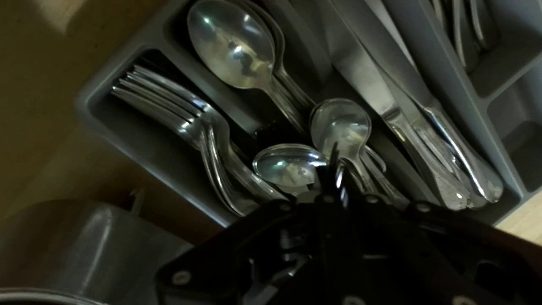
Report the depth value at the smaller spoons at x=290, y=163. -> Its depth is about 8.5 inches.
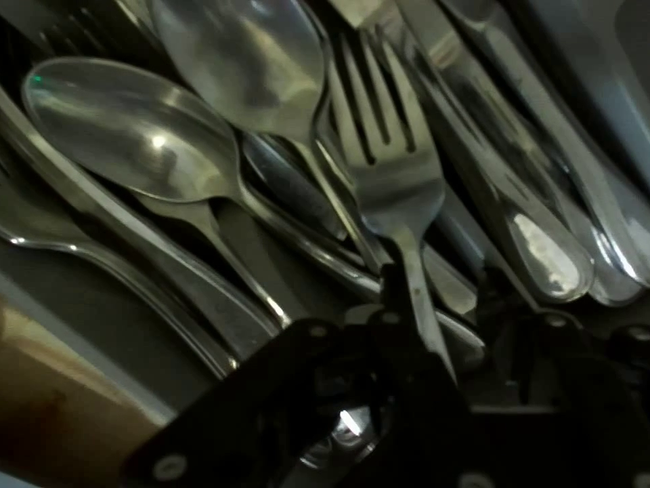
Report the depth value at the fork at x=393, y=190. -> Its depth is about 5.6 inches.
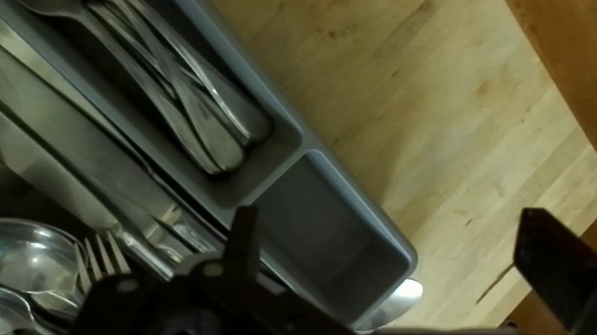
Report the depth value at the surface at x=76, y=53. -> Its depth is about 9.2 inches.
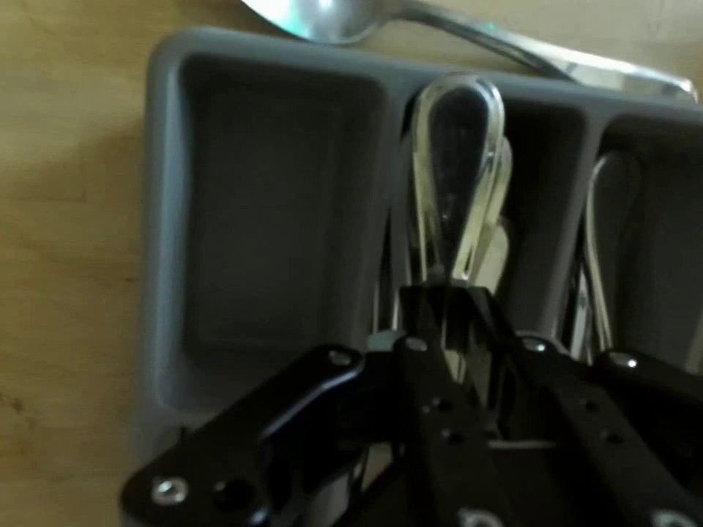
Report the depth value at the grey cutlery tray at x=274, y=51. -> Its depth is about 5.8 inches.
